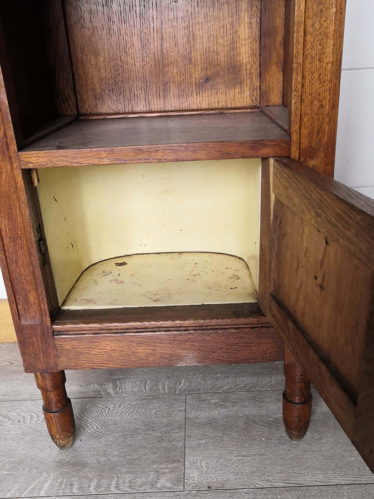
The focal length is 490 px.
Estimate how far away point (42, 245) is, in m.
0.582
